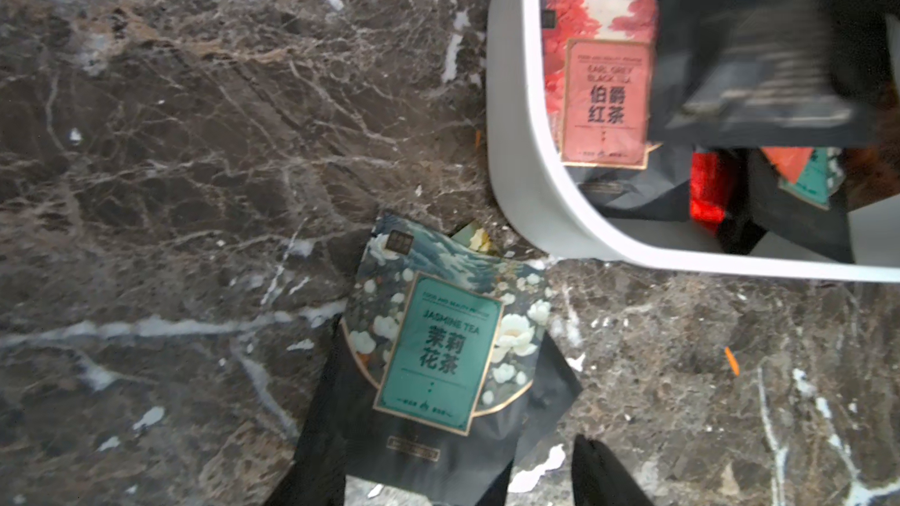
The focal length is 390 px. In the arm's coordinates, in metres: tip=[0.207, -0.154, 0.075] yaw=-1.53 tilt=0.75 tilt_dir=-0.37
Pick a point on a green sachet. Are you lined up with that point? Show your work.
Green sachet: at (440, 350)
Spot straight below the gripper: (421, 415)
Gap right in the image: about 0.007 m
Gap up in the image: about 0.021 m
Image right, in the arm's axes = (cos(yaw), sin(yaw)) = (cos(-1.53), sin(-1.53)) = (0.041, -0.999)
Image up, in the arm's axes = (-sin(yaw), cos(yaw)) = (0.999, 0.041)
Move = gap right * image right + gap up * image up = 0.007 * (0.041, -0.999) + 0.021 * (0.999, 0.041) = (0.021, -0.006) m
Target = tip + move = (0.207, -0.154) + (0.021, -0.006) = (0.228, -0.160) m
Length of the move = sqrt(0.021^2 + (-0.006)^2) = 0.022 m
Lined up (within 0.02 m)? 0.022 >= 0.02, so no
